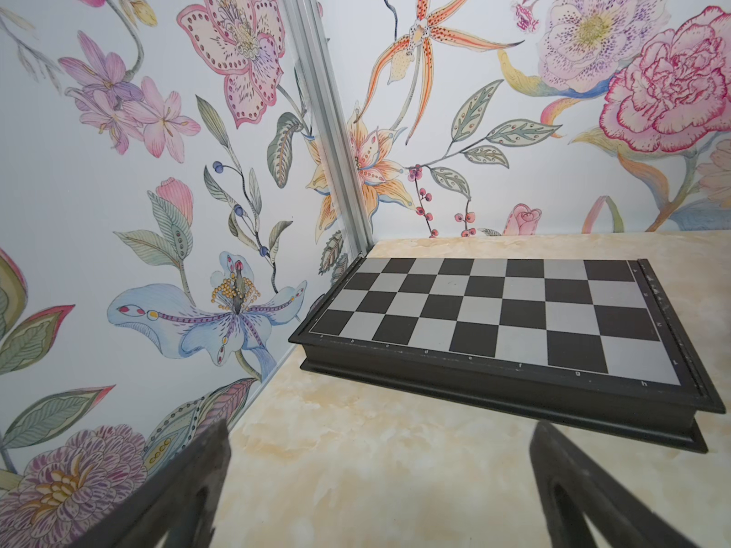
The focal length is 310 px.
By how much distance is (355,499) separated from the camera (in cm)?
21.5

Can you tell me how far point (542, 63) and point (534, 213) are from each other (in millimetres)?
185

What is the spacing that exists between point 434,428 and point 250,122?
1.244 feet

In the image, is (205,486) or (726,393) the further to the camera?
(726,393)

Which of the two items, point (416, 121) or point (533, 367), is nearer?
point (533, 367)

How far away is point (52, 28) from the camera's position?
0.233 m

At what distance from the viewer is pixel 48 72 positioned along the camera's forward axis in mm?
232

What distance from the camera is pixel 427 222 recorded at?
534 mm

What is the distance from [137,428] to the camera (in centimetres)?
28.5

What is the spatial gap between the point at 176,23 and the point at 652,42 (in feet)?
1.636

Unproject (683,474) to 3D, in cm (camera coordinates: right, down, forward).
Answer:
(18.7, 11.0, 17.3)

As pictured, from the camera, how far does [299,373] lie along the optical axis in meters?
0.330

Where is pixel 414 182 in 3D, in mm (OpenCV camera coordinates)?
(83, -145, 509)

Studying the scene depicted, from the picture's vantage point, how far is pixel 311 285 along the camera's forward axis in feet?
1.604

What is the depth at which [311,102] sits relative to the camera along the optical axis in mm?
483

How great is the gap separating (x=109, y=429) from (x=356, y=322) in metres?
0.219

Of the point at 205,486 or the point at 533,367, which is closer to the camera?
the point at 205,486
